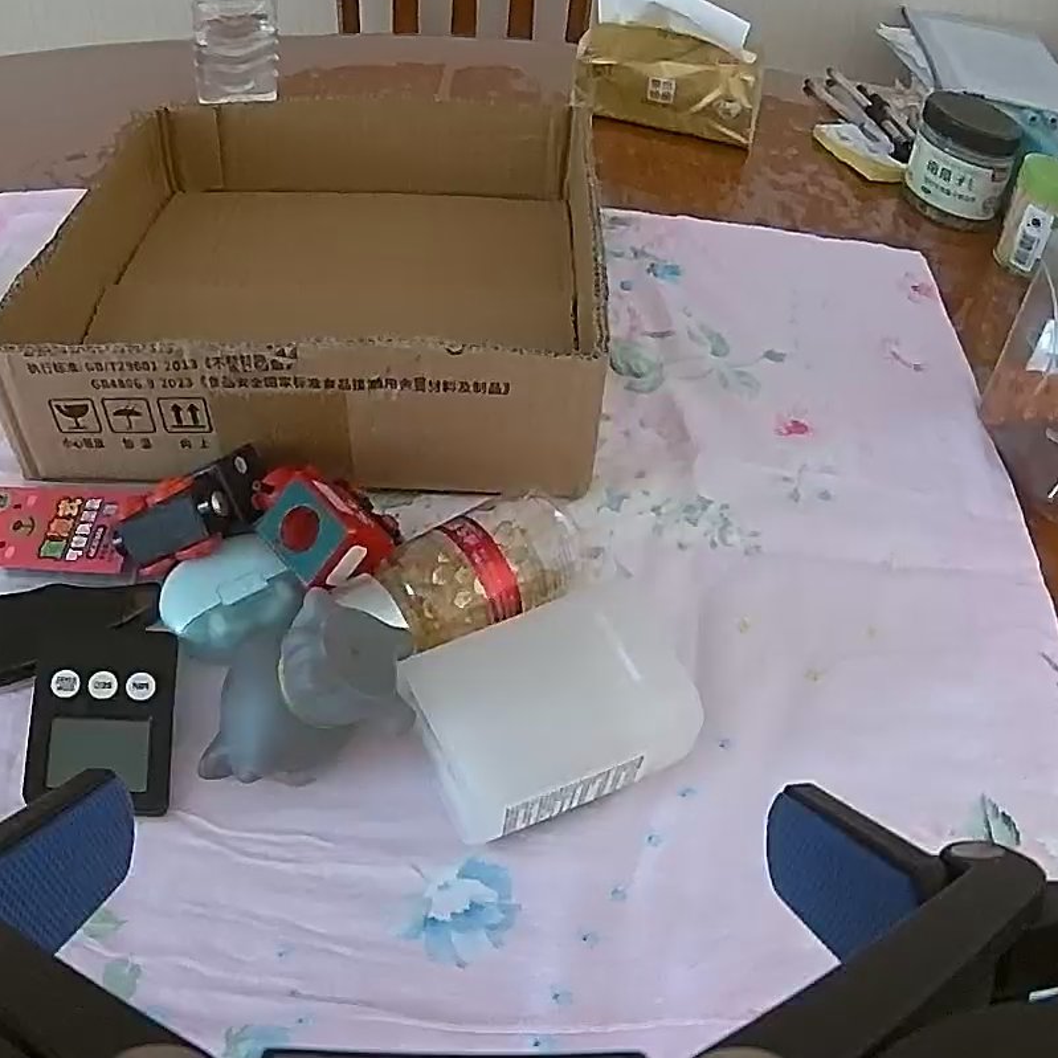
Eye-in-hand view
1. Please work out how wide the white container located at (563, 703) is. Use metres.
0.085 metres
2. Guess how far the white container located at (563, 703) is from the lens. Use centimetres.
30.7 centimetres
